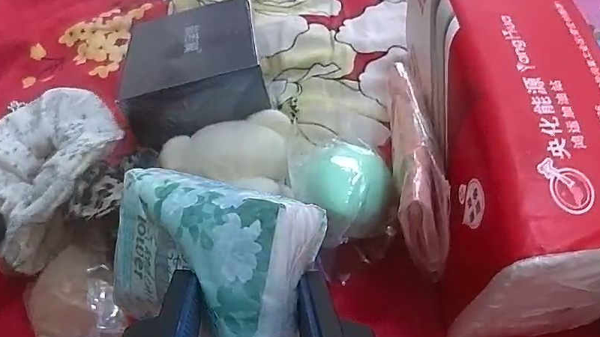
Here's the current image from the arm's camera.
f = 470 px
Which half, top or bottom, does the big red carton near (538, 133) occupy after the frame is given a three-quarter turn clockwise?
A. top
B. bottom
A
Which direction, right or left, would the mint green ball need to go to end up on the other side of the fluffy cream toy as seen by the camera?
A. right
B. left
B
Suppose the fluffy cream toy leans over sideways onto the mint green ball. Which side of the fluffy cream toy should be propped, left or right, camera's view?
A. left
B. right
B
